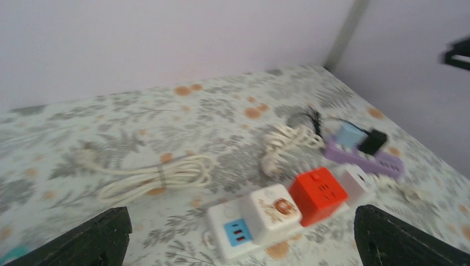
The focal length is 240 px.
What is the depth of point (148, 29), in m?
0.479
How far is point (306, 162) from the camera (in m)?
0.497
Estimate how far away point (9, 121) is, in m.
0.442
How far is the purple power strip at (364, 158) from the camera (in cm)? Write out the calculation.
True size ≈ 16.6 cm
Edges: (325, 147), (404, 171)
Size in pixels = √((404 − 325)² + (171 − 147)²) = 83 px
Distance = focal length × true size / size in pixels = 240 × 16.6 / 83 = 48.0 cm
